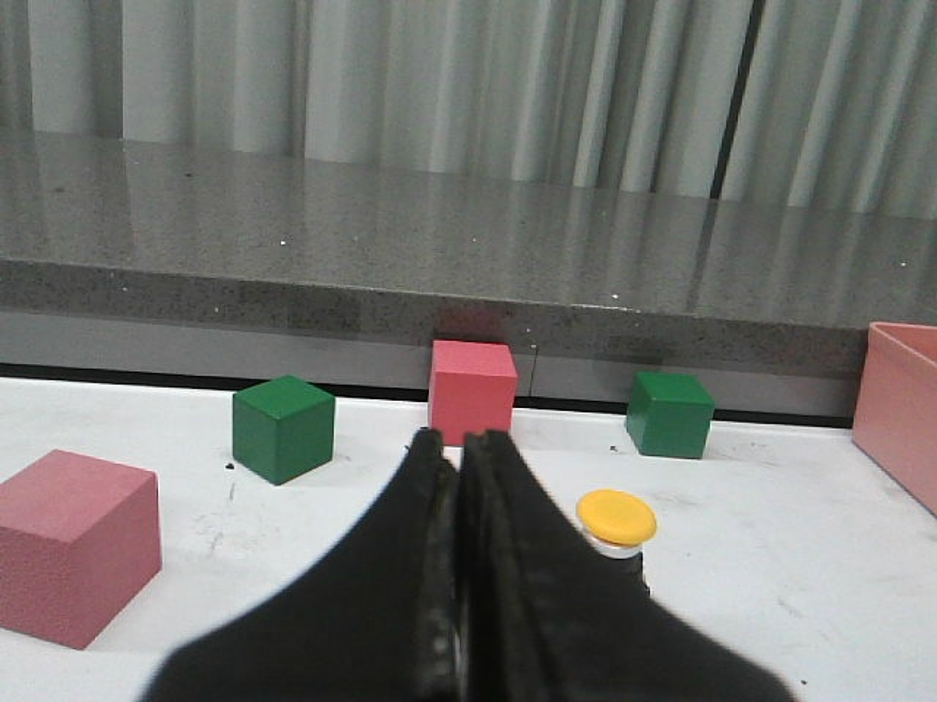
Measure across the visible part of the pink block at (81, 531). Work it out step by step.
True size ~ 9.1 cm
Edge pixels: (81, 455), (81, 648)
Size in pixels = 648 - 455 = 193 px
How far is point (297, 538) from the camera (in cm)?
41.2
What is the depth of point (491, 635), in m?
0.079
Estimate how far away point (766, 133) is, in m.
1.203
